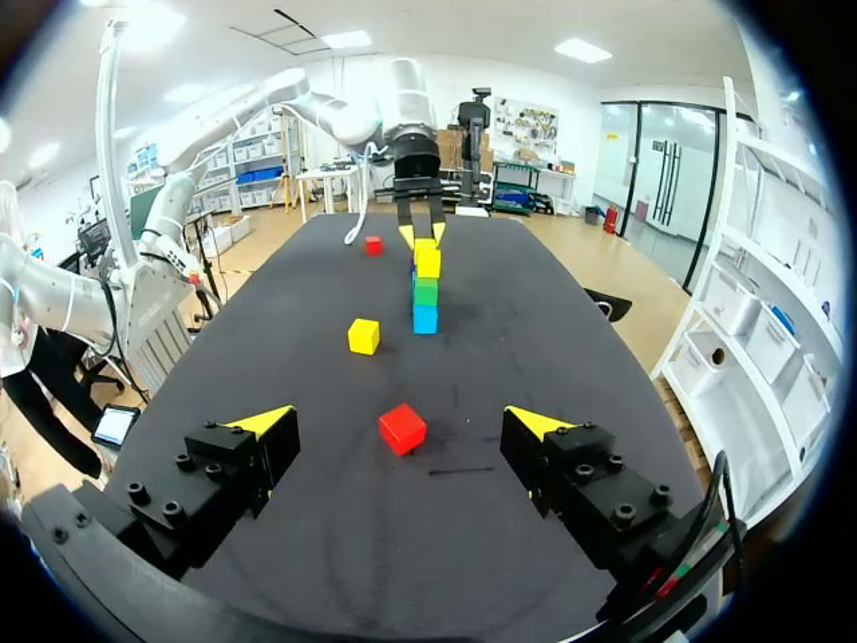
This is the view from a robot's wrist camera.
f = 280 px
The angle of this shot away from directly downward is 53°.
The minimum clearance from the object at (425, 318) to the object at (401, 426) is 5.7 inches.
